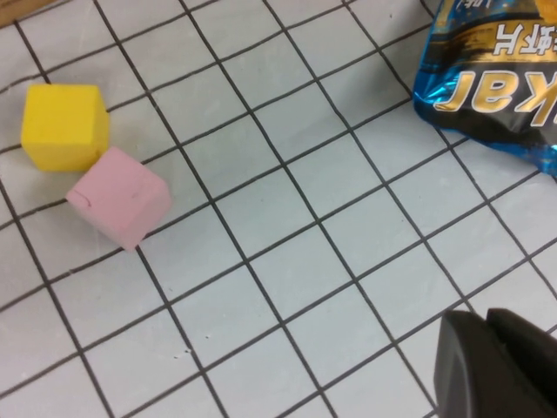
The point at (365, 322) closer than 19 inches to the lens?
yes

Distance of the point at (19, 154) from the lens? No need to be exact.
roughly 12 inches

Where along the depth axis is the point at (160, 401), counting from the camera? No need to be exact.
roughly 11 inches

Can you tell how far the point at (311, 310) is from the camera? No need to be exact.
roughly 11 inches

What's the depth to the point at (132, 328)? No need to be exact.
roughly 11 inches

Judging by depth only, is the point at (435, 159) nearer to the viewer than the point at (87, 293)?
no

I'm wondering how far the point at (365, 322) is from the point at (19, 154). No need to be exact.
roughly 8 inches

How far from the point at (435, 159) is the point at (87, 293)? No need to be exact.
roughly 8 inches

